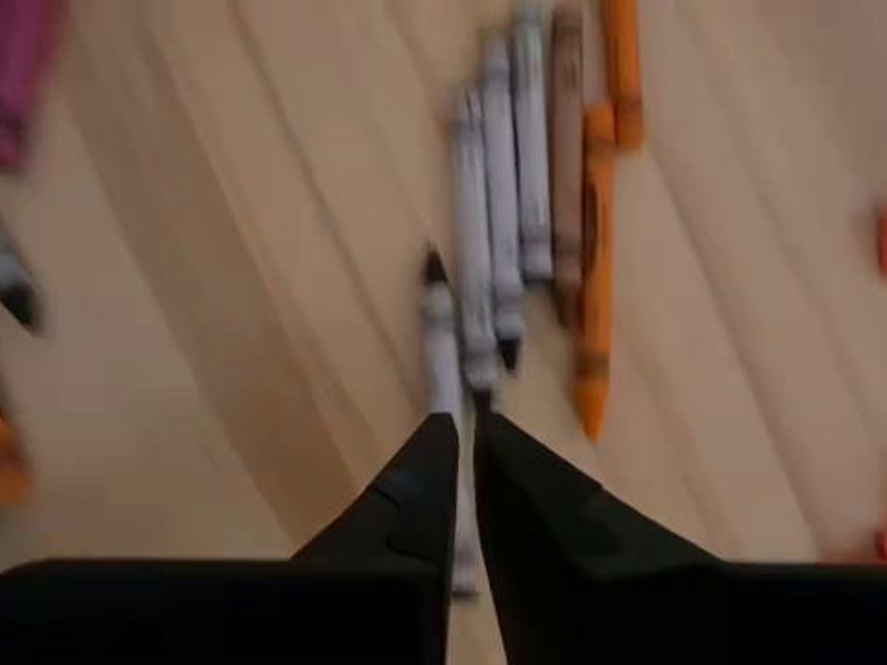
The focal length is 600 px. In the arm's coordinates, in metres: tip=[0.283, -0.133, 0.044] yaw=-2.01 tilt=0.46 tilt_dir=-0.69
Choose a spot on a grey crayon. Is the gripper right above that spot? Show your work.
Grey crayon: pixel (440, 342)
Going straight down, the gripper lands at: (422, 421)
Gap right in the image ≈ 0.005 m
Gap up in the image ≈ 0.021 m
Image right, in the arm's axes = (cos(yaw), sin(yaw)) = (cos(-2.01), sin(-2.01)) = (-0.425, -0.905)
Image up, in the arm's axes = (-sin(yaw), cos(yaw)) = (0.905, -0.425)
Move = gap right * image right + gap up * image up = 0.005 * (-0.425, -0.905) + 0.021 * (0.905, -0.425) = (0.017, -0.013) m
New position = tip + move = (0.283, -0.133) + (0.017, -0.013) = (0.300, -0.146) m
Distance to move = sqrt(0.017^2 + (-0.013)^2) = 0.021 m
Lined up (within 0.02 m)? 0.021 >= 0.02, so no
